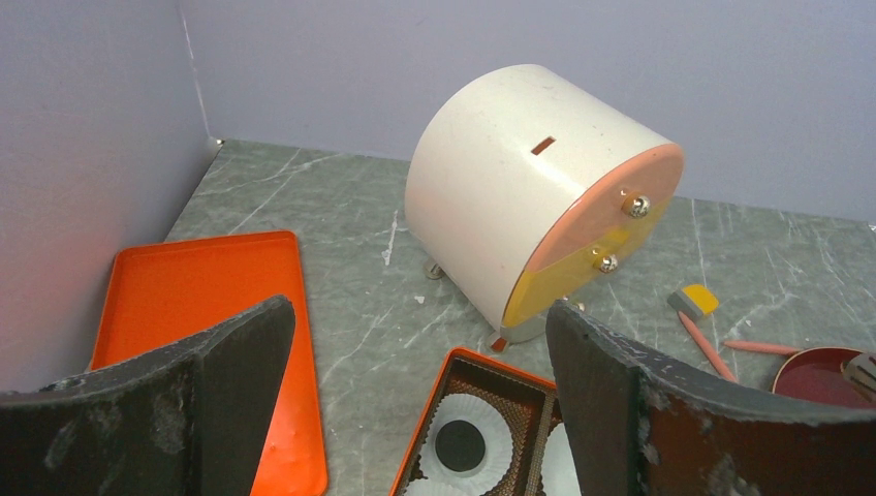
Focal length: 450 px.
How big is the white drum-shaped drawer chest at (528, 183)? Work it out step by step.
Physical size ≈ 22.4 cm
Edge pixels: (452, 97), (609, 273)
Size in the image = √((609 - 452)² + (273 - 97)²) = 236 px
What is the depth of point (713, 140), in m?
0.683
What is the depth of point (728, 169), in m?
0.720
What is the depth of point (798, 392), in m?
0.522
